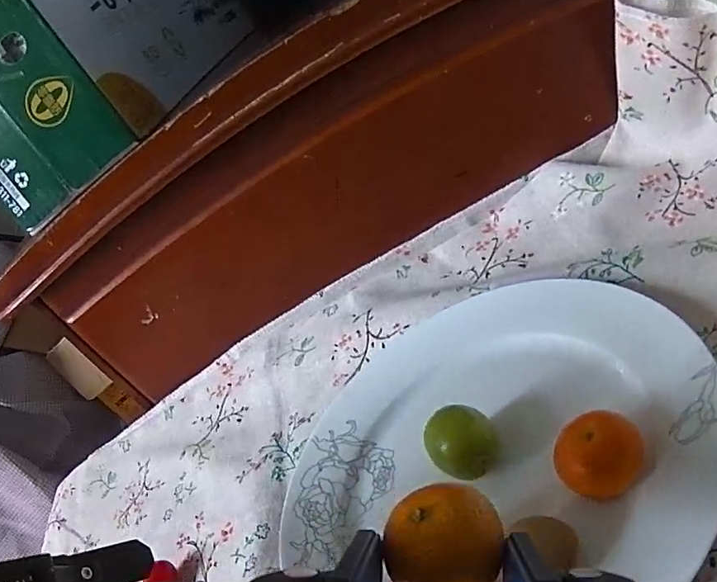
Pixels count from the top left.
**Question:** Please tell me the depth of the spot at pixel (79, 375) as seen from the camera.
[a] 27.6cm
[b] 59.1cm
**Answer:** b

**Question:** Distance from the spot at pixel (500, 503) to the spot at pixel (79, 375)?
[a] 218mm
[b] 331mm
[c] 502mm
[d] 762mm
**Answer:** c

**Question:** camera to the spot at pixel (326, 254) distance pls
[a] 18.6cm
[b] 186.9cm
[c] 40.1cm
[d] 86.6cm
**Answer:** c

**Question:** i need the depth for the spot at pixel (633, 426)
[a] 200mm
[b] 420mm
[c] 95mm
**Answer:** a

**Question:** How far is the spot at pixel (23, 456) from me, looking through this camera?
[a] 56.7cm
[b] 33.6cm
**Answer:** a

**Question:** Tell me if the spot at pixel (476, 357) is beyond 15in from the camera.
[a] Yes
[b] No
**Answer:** b

